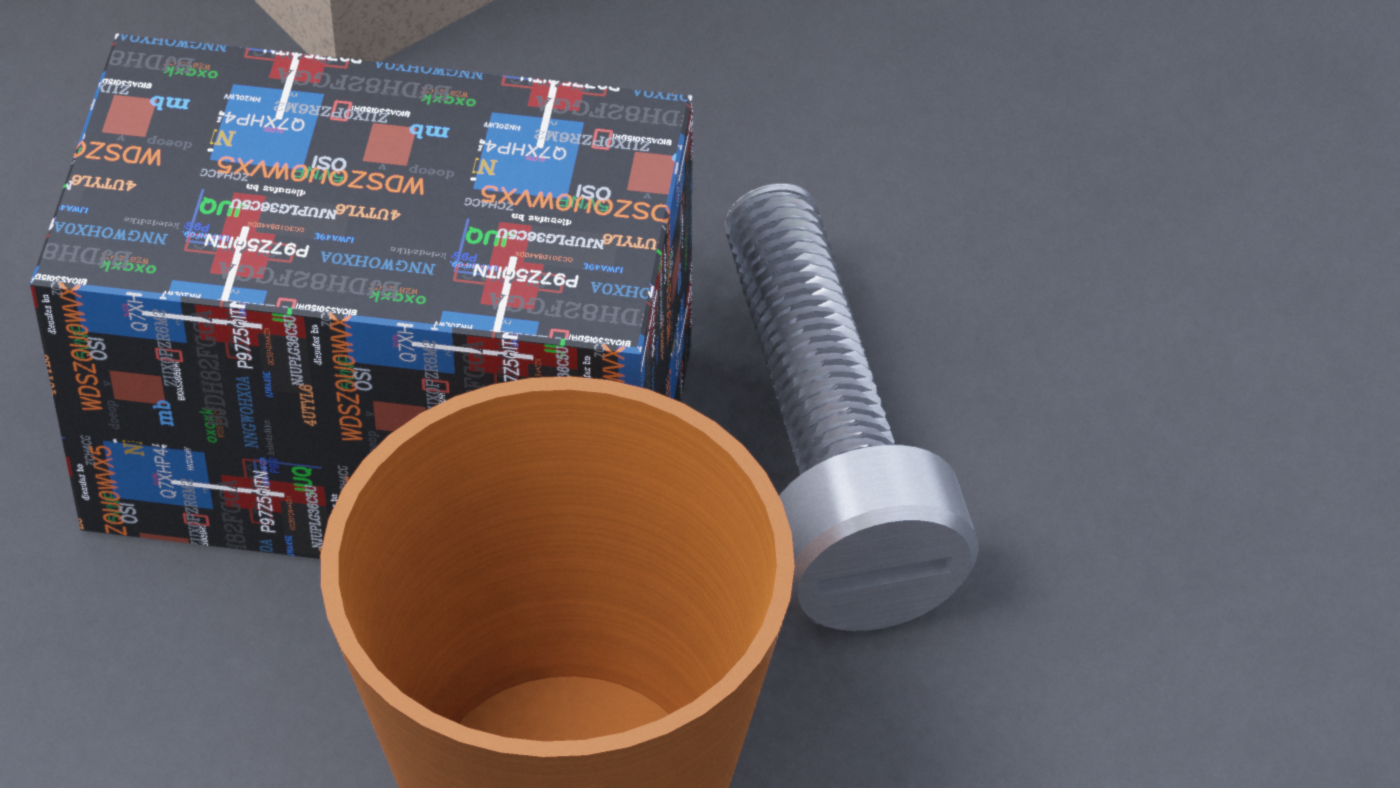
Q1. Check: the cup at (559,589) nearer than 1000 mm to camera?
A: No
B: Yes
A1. B

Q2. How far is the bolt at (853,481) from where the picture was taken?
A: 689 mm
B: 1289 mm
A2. A

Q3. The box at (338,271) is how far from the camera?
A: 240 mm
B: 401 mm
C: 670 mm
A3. C

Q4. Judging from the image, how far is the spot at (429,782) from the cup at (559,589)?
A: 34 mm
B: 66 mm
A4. B

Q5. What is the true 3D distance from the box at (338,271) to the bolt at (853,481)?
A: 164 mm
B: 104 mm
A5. B

